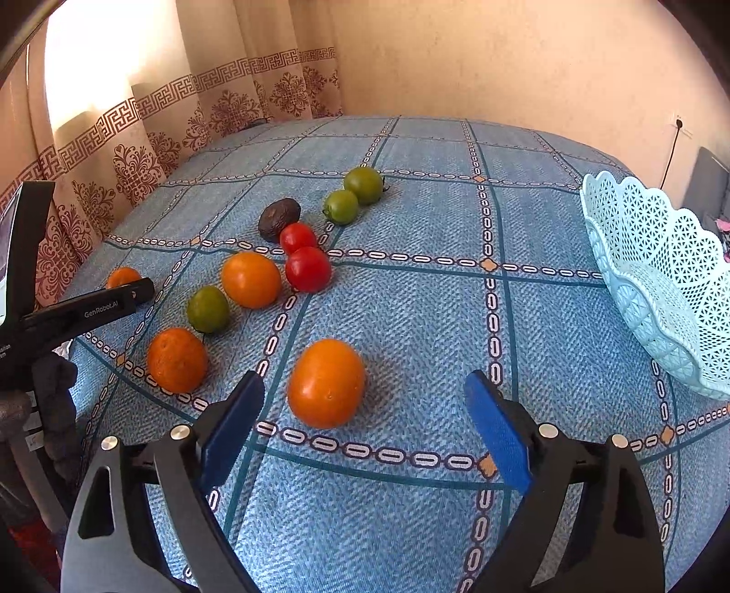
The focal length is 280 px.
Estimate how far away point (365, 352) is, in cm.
15.2
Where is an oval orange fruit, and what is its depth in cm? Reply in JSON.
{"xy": [326, 382], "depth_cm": 10.9}
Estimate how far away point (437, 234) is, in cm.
20.4
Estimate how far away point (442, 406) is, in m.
0.126
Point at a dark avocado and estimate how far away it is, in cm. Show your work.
Pixel: (279, 218)
Opposite edges: (261, 237), (295, 199)
Size in the image = √((295 − 261)² + (237 − 199)²) = 51 px
Actual size ≈ 4.0 cm
Distance from the camera = focal length × actual size / size in the image = 280 × 4.0 / 51 = 22.0 cm
